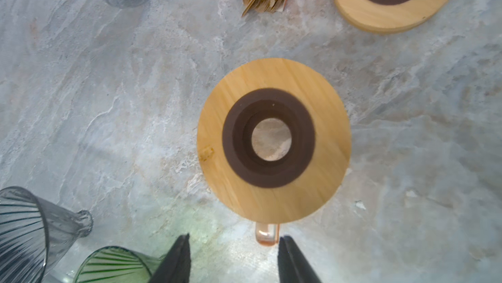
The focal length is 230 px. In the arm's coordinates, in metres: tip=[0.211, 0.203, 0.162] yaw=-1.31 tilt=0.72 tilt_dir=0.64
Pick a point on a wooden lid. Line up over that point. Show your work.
Wooden lid: at (270, 191)
Spot straight below the gripper: (257, 220)
Offset right in the image ≈ 0.009 m
Offset up in the image ≈ 0.017 m
Image right, in the arm's axes = (cos(yaw), sin(yaw)) = (cos(-1.31), sin(-1.31)) = (0.258, -0.966)
Image up, in the arm's axes = (-sin(yaw), cos(yaw)) = (0.966, 0.258)
Move = offset right × image right + offset up × image up = 0.009 × (0.258, -0.966) + 0.017 × (0.966, 0.258) = (0.019, -0.004) m
Target = tip + move = (0.211, 0.203) + (0.019, -0.004) = (0.230, 0.199) m
Length of the move = √(0.019² + (-0.004)²) = 0.019 m
Lined up before moving (within 0.02 m)? 0.019 < 0.02, so yes
